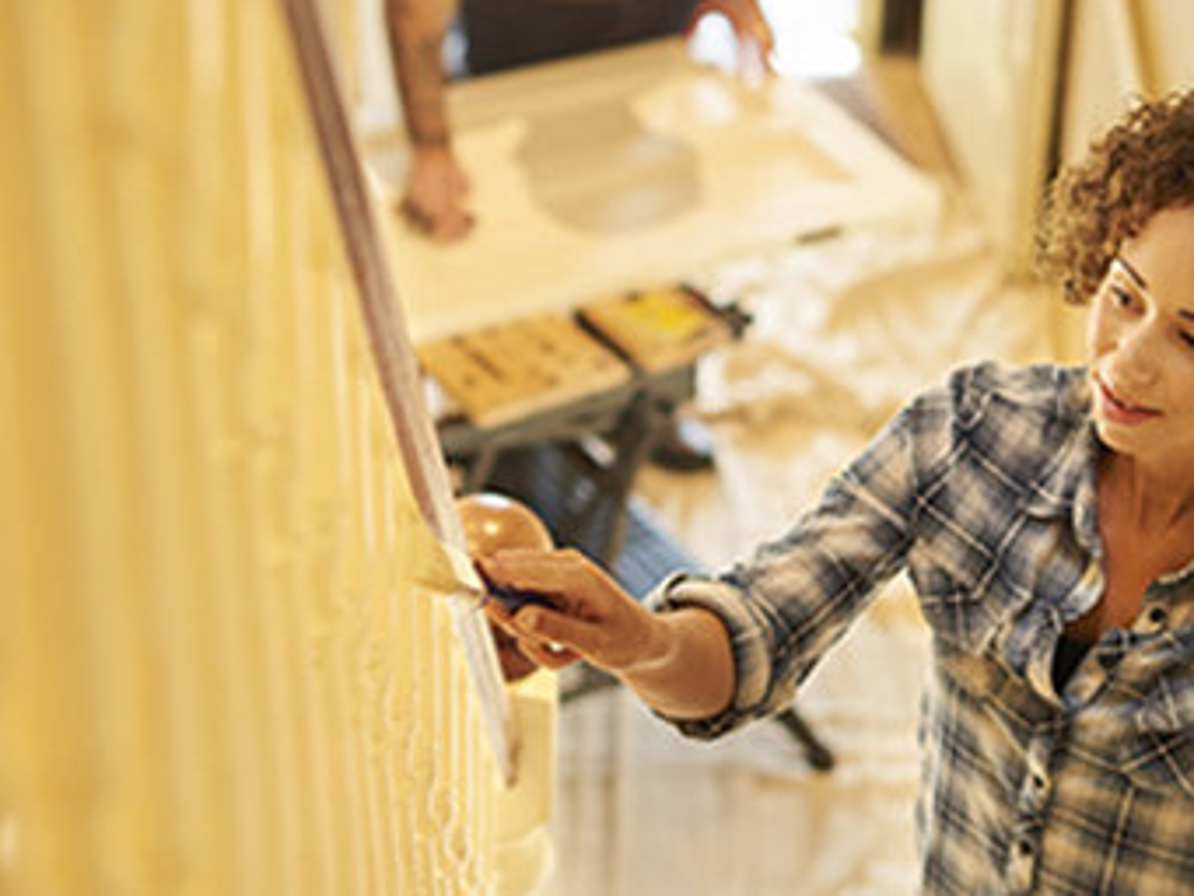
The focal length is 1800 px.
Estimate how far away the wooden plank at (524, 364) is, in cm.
296.1
